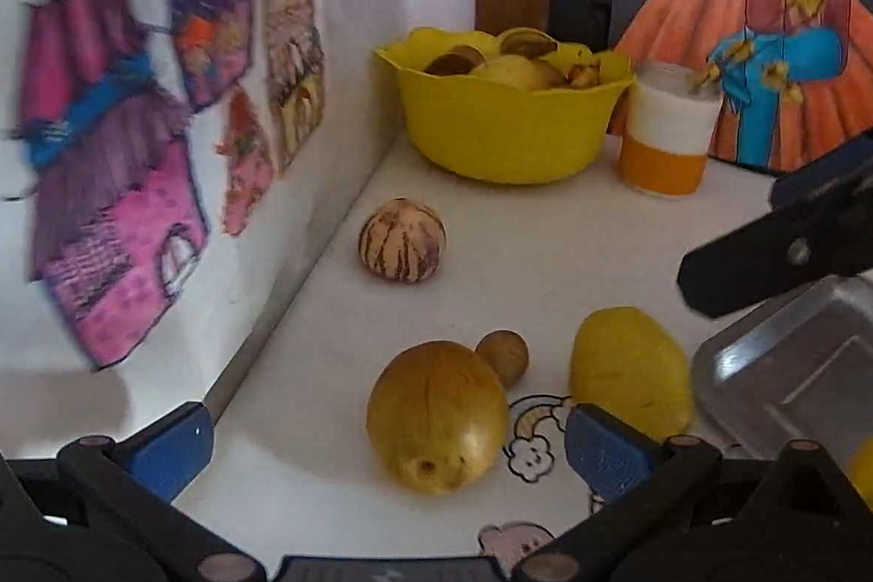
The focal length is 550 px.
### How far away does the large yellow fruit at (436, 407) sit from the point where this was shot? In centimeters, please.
18.8

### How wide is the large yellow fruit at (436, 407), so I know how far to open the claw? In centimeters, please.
5.3

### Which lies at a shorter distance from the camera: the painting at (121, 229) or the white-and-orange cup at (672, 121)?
painting

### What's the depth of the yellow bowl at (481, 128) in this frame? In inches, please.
14.8

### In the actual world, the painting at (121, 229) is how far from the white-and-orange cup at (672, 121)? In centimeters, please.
39.6

